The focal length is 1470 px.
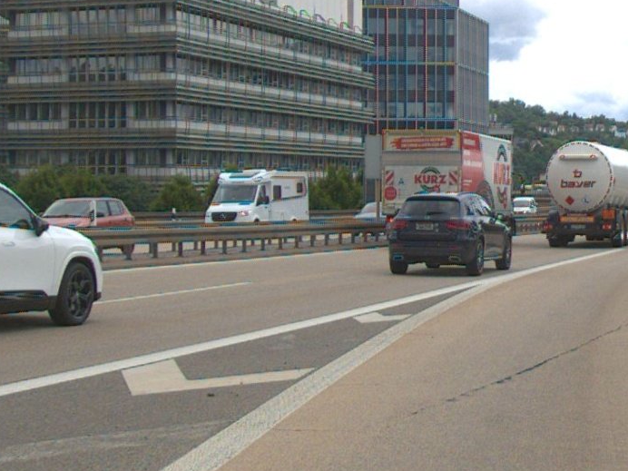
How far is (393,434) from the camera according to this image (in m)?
9.92

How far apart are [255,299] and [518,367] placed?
8.89 meters

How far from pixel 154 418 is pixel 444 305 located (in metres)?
11.3

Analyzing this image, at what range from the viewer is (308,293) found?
921 inches

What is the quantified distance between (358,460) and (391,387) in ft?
11.0

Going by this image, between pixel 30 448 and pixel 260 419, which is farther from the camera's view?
pixel 260 419

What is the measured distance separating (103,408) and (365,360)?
3.84m

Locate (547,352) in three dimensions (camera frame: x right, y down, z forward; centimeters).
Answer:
(245, 118, 1526)

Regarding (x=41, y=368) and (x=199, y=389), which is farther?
(x=41, y=368)

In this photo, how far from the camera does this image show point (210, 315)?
19314mm

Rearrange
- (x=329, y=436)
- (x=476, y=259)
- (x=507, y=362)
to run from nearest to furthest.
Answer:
(x=329, y=436), (x=507, y=362), (x=476, y=259)

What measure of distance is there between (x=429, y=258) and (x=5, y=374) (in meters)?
16.3

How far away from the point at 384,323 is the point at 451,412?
7454mm

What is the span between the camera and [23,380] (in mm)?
12580

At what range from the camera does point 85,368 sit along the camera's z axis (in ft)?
44.3

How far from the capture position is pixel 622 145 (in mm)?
55522

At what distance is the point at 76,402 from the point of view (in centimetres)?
1126

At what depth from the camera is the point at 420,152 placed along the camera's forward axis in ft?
144

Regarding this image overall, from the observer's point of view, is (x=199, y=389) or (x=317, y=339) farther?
(x=317, y=339)

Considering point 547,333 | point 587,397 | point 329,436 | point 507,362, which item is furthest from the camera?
point 547,333

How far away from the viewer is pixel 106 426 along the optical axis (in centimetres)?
1007

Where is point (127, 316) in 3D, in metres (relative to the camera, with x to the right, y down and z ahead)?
(-2.32, 0.97, 18.94)

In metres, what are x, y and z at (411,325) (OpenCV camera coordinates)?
(1.21, 1.06, 18.24)
